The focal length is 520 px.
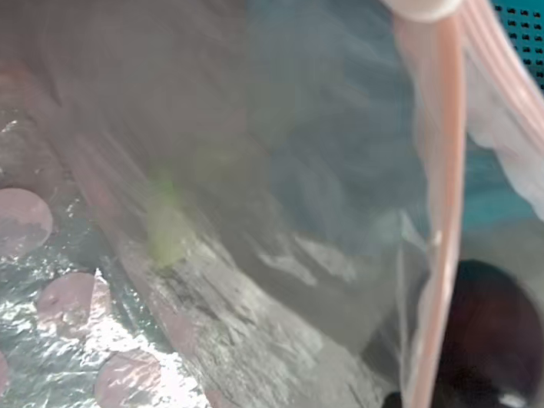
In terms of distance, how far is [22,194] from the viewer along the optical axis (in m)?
0.24

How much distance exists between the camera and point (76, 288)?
0.25 meters

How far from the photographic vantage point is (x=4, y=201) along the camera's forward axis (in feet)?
0.79

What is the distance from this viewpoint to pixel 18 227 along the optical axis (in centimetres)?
24.4

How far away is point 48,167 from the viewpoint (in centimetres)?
24.2

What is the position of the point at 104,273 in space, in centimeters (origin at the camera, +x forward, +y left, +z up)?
(24.9, 6.5, -2.5)

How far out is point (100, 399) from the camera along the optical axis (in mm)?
256

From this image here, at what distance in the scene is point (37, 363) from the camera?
0.25m

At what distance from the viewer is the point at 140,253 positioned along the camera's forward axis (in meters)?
0.25

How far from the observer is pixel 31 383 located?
250mm
